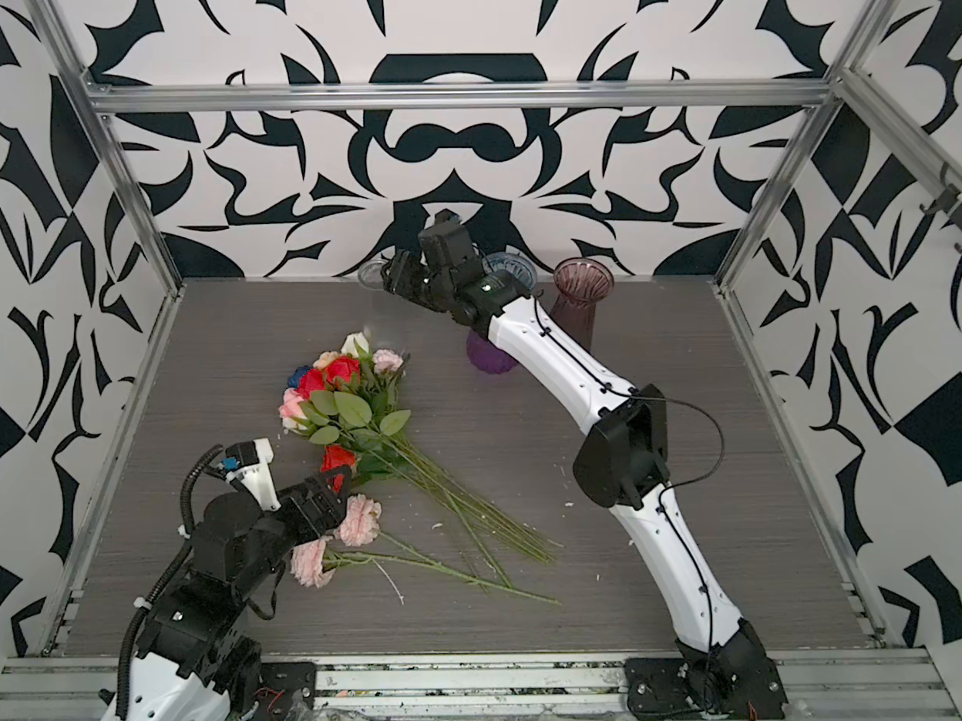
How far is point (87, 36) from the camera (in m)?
0.90
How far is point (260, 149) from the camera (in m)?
1.04
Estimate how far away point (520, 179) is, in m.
1.11
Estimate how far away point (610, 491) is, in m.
0.64
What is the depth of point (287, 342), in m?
1.17
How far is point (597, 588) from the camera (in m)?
0.85
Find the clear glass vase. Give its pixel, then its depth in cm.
(369, 276), 93.4 cm
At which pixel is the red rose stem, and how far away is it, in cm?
(335, 457), 92.8 cm
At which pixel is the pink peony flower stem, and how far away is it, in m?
(359, 536), 0.863 m
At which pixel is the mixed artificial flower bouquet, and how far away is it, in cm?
(405, 508), 91.8 cm
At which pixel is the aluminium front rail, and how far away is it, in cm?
(24, 698), 77.0 cm
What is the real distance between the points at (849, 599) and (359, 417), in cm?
76.3
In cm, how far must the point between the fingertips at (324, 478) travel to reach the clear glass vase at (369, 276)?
32.5
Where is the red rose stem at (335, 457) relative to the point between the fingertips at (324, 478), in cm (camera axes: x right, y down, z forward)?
-0.5, -0.4, 12.8
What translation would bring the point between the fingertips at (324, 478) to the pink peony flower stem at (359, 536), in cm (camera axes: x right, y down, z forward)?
4.1, 10.0, 6.2
